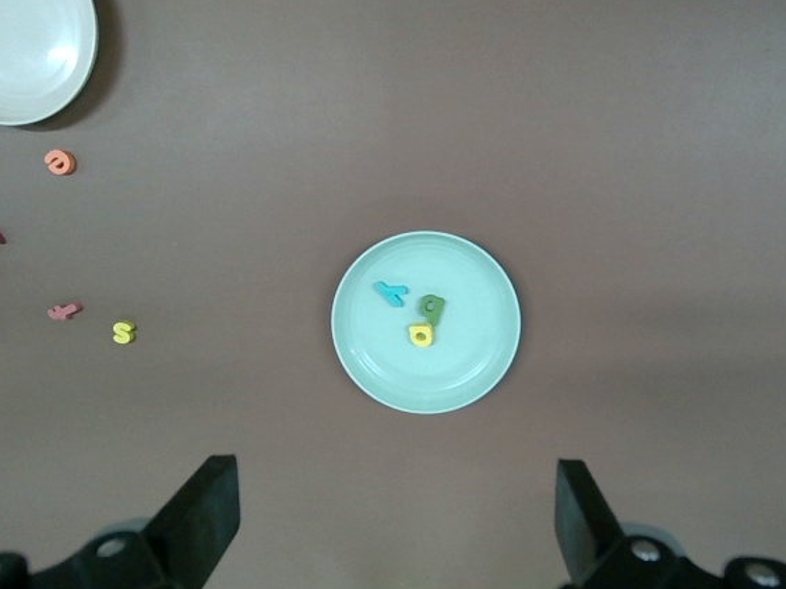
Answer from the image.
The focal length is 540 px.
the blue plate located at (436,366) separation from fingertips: 433 millimetres
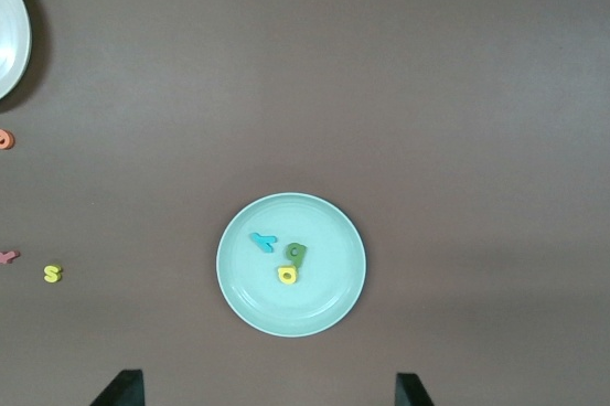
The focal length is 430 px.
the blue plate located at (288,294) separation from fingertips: 432 millimetres
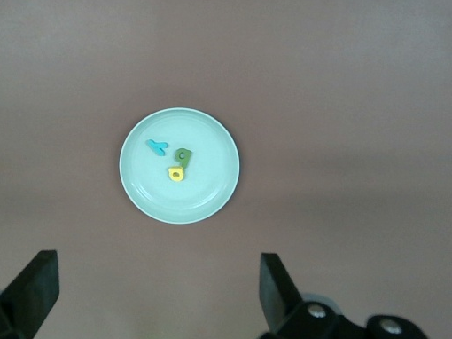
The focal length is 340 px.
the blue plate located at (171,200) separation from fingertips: 437 millimetres
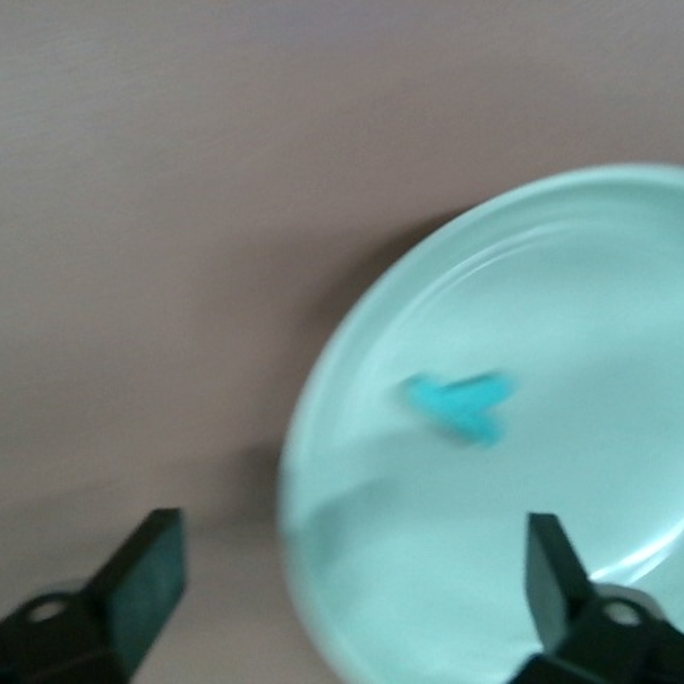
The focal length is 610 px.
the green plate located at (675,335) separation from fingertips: 124 millimetres
